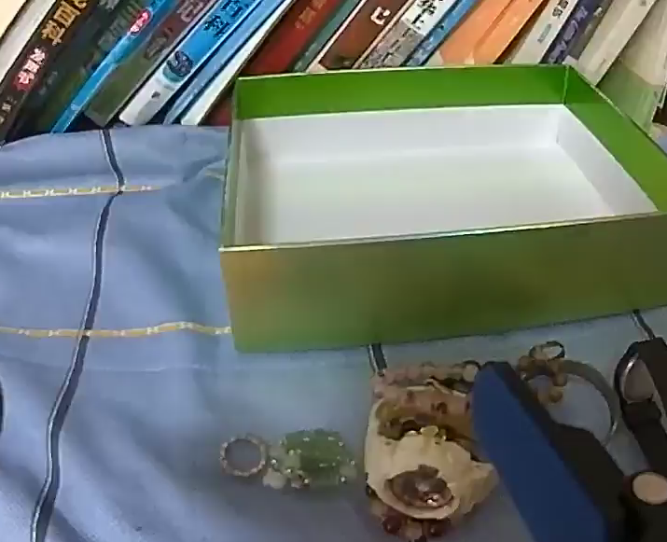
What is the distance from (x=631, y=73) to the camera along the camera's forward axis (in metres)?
0.459

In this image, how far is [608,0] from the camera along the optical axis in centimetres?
39.2

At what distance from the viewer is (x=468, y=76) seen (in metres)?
0.420

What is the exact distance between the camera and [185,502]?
23.7 cm

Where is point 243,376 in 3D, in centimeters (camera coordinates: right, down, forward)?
(-4.6, 5.6, 29.5)

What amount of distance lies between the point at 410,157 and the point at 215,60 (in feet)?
0.564

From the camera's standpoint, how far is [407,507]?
0.224 metres

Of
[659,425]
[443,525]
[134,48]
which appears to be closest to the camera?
[443,525]

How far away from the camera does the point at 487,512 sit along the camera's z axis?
0.777 feet

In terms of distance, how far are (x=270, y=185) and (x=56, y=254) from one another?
16.6 cm

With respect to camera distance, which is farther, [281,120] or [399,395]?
[281,120]

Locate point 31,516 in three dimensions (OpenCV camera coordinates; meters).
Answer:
(-0.130, 0.116, 0.217)

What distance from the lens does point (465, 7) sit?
15.66 inches

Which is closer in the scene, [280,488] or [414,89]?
[280,488]

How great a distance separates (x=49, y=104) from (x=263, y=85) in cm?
17.1

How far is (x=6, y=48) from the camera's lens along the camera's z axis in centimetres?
34.7

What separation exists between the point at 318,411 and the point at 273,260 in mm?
79

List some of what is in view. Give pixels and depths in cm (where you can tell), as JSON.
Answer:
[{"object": "green bead keyring", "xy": [292, 460]}, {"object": "empty green box", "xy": [451, 277], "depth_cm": 27.8}]
